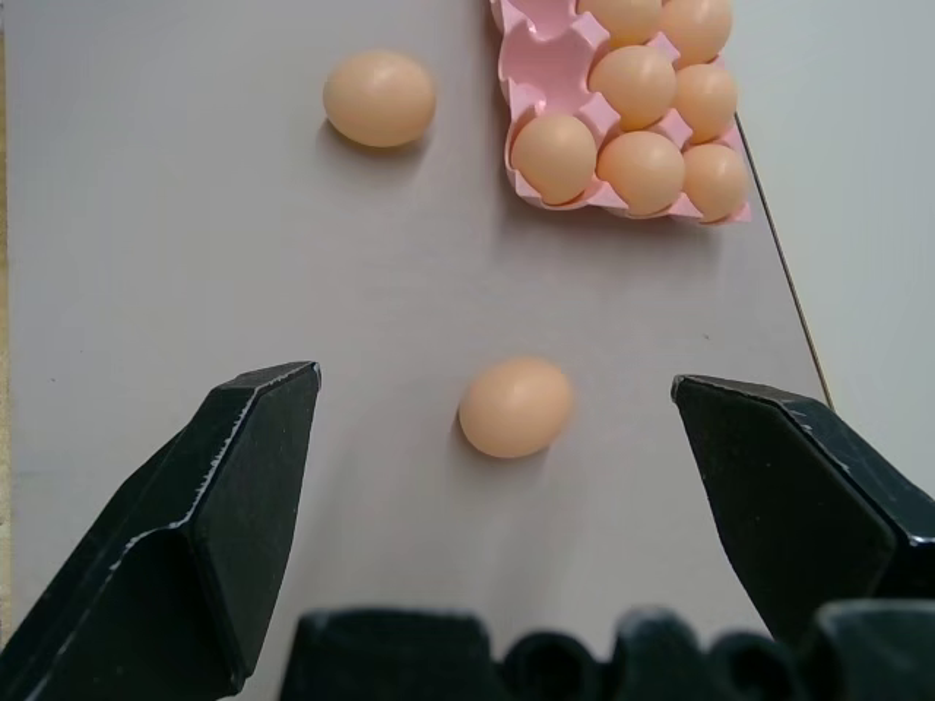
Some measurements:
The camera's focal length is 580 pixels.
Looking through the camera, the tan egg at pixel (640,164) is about 262 millimeters away.
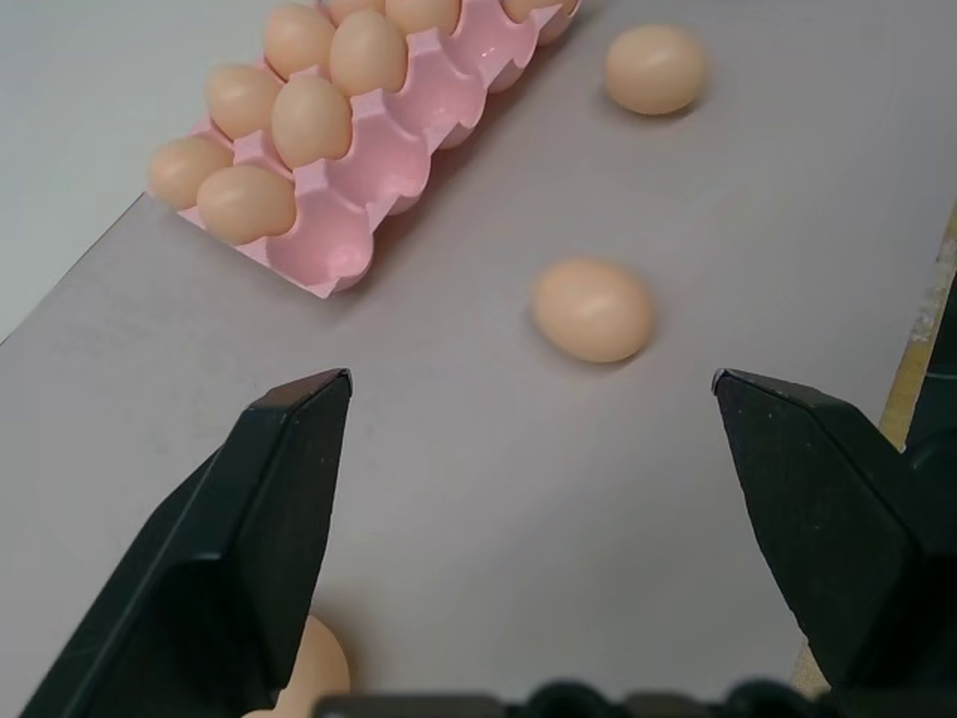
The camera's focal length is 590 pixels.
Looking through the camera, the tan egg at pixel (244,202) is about 264 millimeters away.
